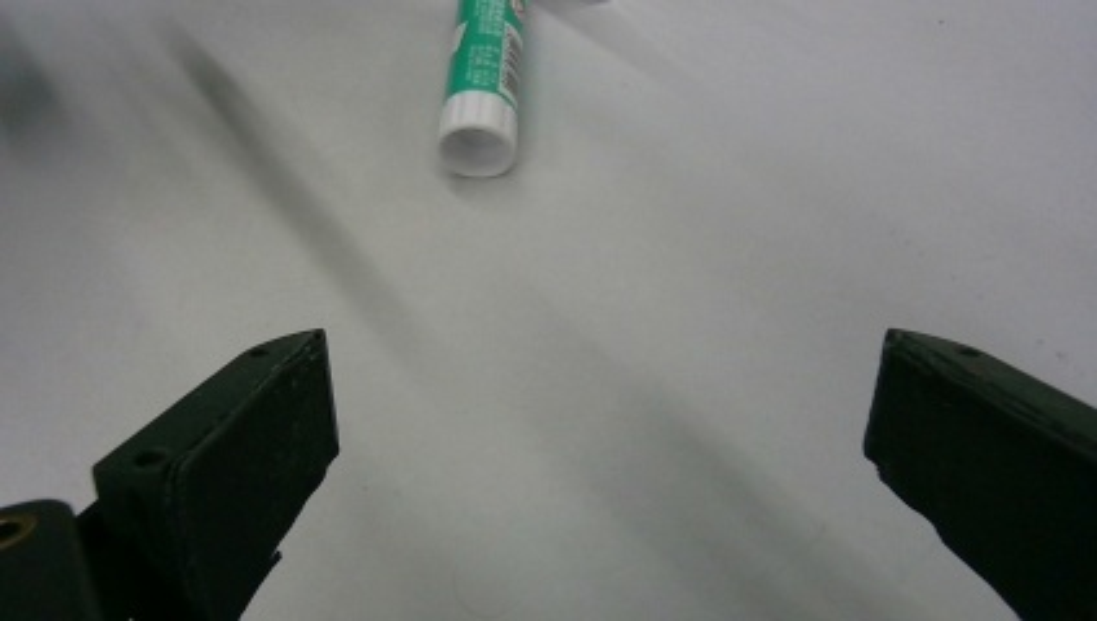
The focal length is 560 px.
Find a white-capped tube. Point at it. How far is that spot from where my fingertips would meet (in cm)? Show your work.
Where the fingertips would meet: pixel (592, 342), depth ≈ 11.2 cm
White-capped tube: pixel (477, 135), depth ≈ 17.4 cm
Forward = object depth - fingertip depth = 17.4 - 11.2 = 6.2 cm
Right of the fingertips ≈ -3.1 cm
Down from the fingertips ≈ -6.0 cm
Total distance = √(forward² + right² + down²) = √(6.2² + (-3.1)² + (-6.0)²) = 9.2 cm
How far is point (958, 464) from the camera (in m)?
0.07
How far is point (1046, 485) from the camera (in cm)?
6.3
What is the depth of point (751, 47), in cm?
20.7
